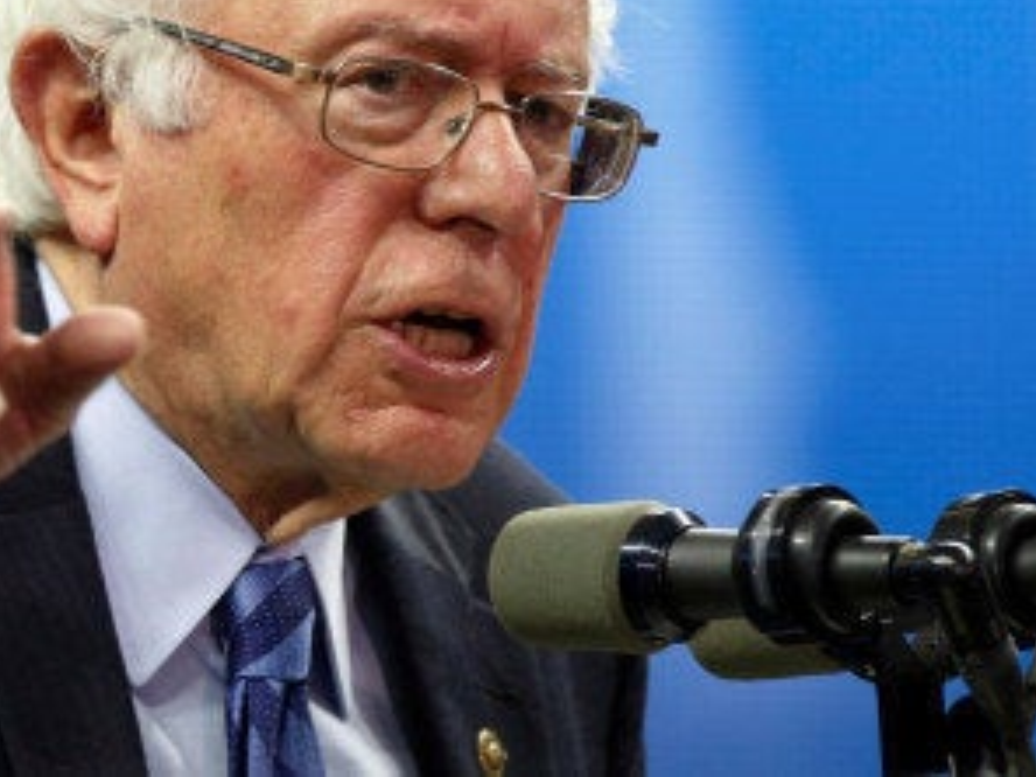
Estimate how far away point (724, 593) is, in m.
3.655
